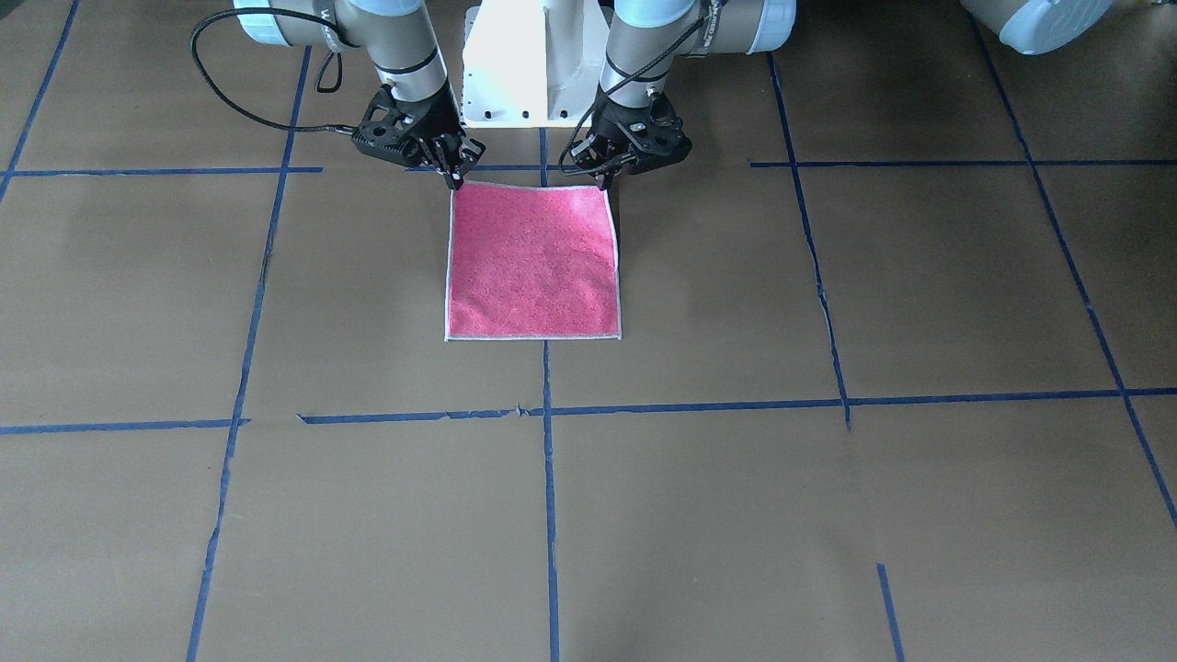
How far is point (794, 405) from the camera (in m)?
0.85
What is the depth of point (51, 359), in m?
0.83
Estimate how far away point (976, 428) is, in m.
0.85
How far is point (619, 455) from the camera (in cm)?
81.2
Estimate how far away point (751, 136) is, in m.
1.04
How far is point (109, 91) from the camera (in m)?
1.02
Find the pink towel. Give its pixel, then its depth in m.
(524, 263), 0.918 m
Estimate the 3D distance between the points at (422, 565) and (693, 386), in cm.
40.7
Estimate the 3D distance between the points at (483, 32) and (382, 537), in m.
0.77
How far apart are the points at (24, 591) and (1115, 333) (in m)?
1.45
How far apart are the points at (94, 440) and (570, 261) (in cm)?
65.0
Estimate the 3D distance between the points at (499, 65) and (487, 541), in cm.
75.7
